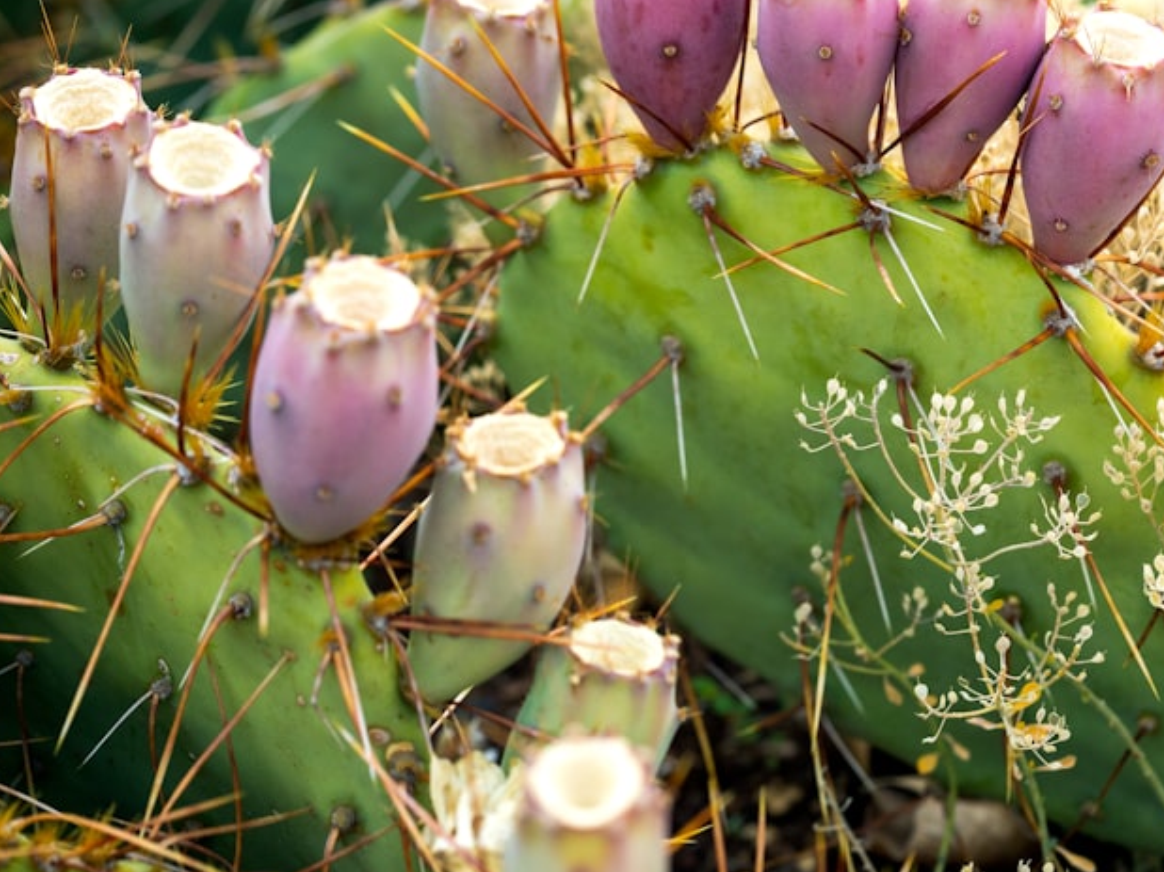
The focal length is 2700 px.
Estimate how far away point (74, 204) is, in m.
0.510
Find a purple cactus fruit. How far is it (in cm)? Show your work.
Location: (496, 543)
Edges: (447, 697), (537, 415)
Size in the image = sqrt((537 - 447)**2 + (697 - 415)**2) = 296 px
True size ~ 5.2 cm
Distance from the camera = focal length * true size / size in the image = 2700 * 5.2 / 296 = 47.4 cm
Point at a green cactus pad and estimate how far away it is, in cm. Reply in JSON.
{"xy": [793, 501], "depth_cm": 57.4}
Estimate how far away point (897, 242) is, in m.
0.540
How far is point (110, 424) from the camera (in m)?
0.502
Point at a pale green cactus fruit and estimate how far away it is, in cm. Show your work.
Location: (193, 249)
Edges: (174, 396), (210, 123)
Size in the image = sqrt((210 - 174)**2 + (396 - 123)**2) = 275 px
True size ~ 5.0 cm
Distance from the camera = focal length * true size / size in the image = 2700 * 5.0 / 275 = 49.1 cm
